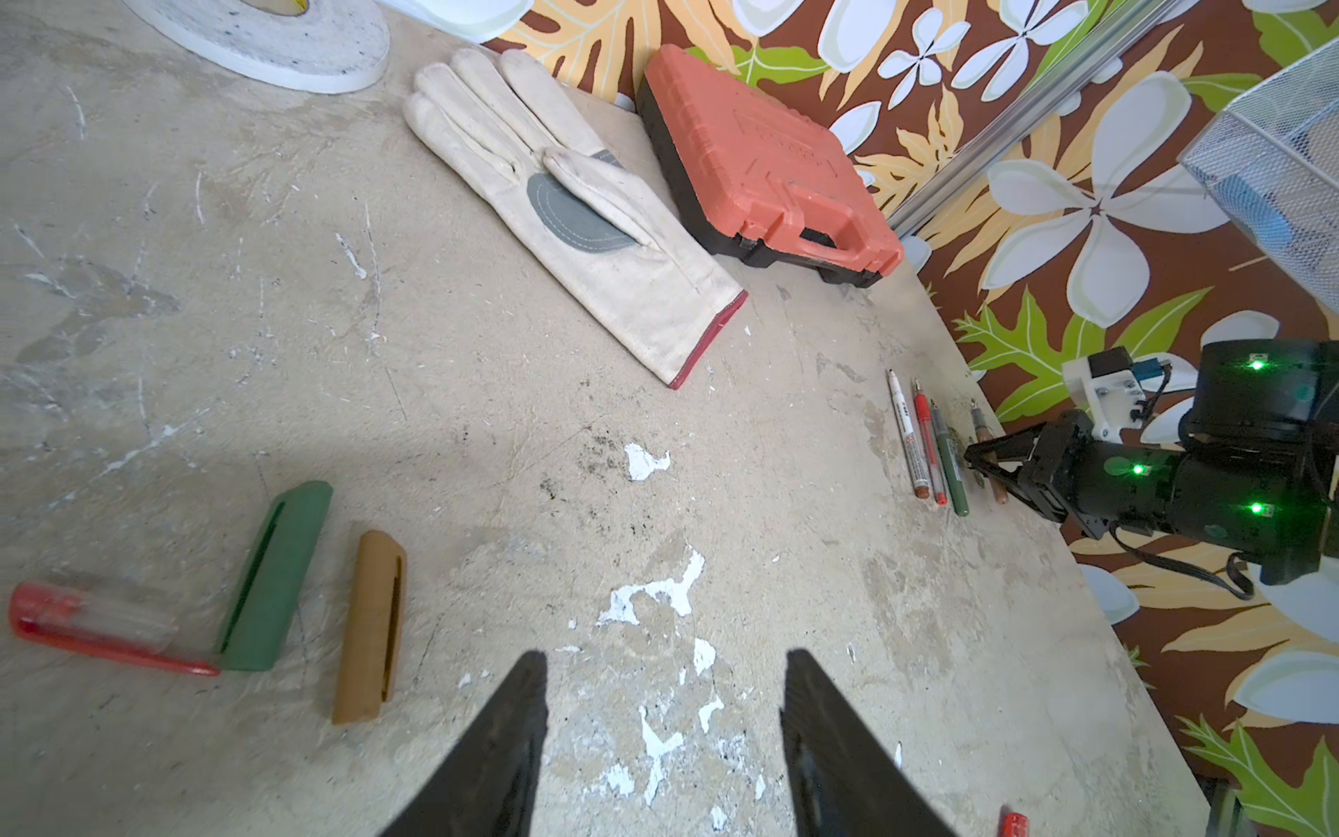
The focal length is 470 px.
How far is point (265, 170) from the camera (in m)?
0.221
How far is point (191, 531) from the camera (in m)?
0.154
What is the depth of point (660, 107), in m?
0.406
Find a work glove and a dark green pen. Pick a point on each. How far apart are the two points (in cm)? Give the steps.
Work glove: at (504, 126), depth: about 30.6 cm
Dark green pen: at (936, 416), depth: about 48.5 cm
Difference across the image: about 42.5 cm
Depth difference = 48.5 - 30.6 = 17.9 cm
Total distance = sqrt(difference across the image^2 + depth difference^2) = sqrt(42.5^2 + 17.9^2) = 46.1 cm
